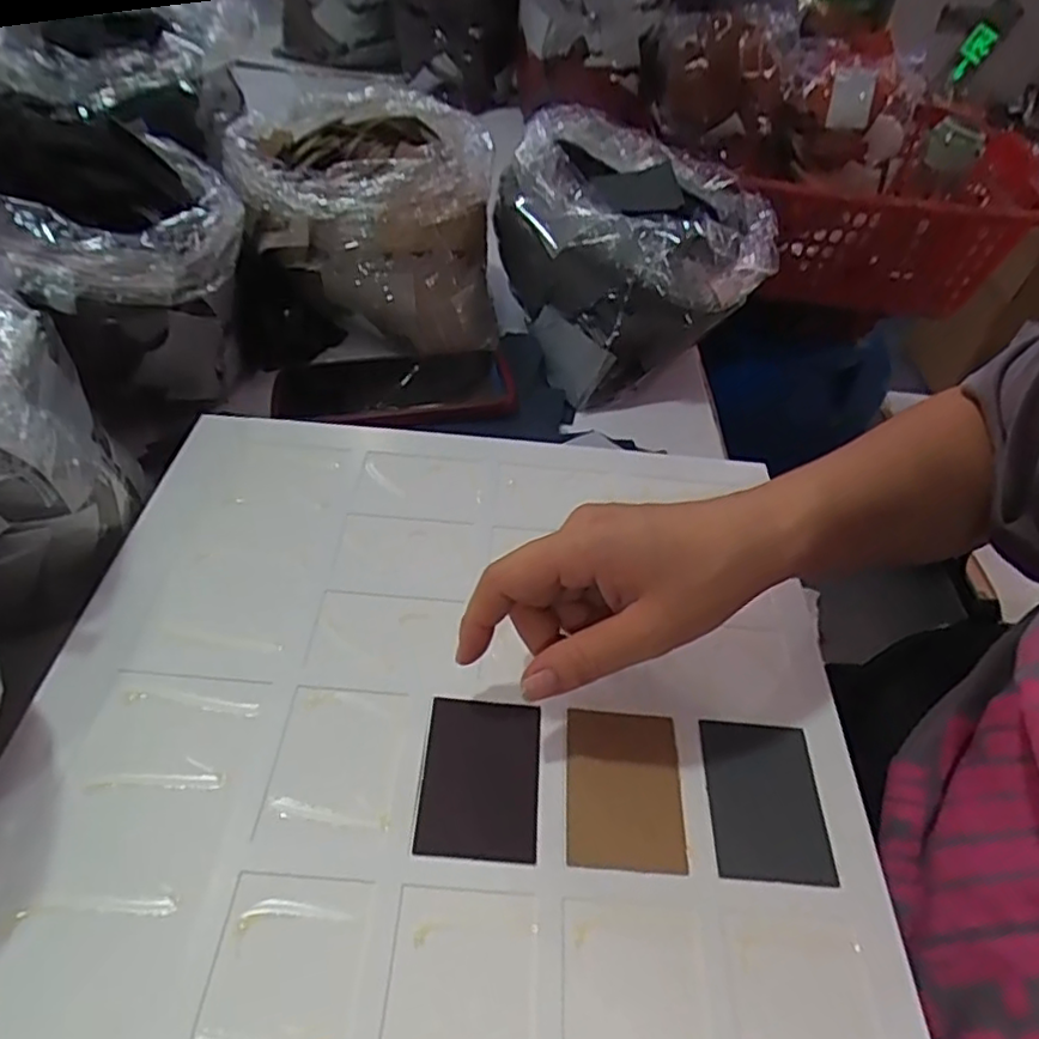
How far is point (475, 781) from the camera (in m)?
0.310
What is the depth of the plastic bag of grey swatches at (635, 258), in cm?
60.7
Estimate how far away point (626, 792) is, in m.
0.310
